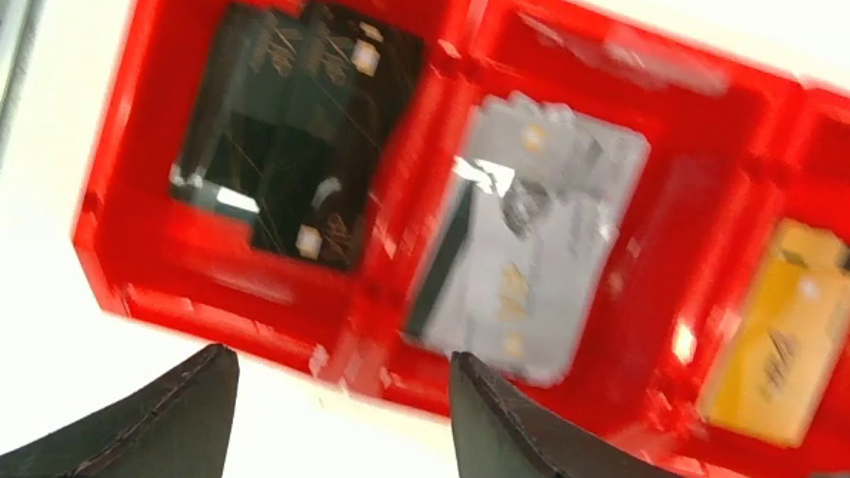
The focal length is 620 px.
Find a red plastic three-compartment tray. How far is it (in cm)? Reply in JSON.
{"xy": [430, 129], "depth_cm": 22.3}
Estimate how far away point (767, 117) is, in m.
0.22
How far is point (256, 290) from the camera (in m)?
0.30
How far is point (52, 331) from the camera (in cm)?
32.4
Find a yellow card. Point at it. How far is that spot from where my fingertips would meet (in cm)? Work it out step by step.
Where the fingertips would meet: at (339, 362), depth ≈ 14.9 cm
Yellow card: at (787, 328), depth ≈ 29.5 cm
Ahead = object depth - fingertip depth = 29.5 - 14.9 = 14.6 cm
Right of the fingertips ≈ 21.1 cm
Down from the fingertips ≈ 0.1 cm
Straight-line distance = √(ahead² + right² + down²) = √(14.6² + 21.1² + 0.1²) = 25.7 cm
